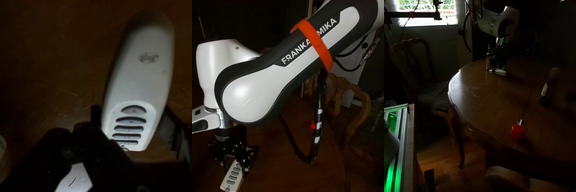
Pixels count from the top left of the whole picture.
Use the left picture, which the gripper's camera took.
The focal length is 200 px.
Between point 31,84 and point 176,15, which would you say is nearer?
point 176,15

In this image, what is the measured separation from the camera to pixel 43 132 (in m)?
0.309

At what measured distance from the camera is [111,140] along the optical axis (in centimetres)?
10.5

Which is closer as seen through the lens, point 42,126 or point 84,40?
point 84,40

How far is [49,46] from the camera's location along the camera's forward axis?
24.5 cm

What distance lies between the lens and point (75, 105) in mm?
290

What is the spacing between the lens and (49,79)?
0.267 metres

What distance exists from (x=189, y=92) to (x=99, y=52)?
0.150 m

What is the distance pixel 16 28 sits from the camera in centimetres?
23.2

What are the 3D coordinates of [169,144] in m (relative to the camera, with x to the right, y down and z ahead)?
(0.053, 0.035, 0.141)

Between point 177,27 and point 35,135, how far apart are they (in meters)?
0.257

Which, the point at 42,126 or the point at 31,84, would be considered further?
the point at 42,126

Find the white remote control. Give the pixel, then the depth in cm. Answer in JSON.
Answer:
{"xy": [138, 79], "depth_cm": 12.3}

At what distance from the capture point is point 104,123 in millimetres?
150

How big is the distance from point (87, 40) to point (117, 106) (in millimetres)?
135

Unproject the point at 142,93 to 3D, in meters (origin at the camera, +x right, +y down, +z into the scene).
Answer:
(0.030, -0.002, 0.129)

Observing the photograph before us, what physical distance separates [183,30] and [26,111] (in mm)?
241

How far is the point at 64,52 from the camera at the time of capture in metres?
0.250
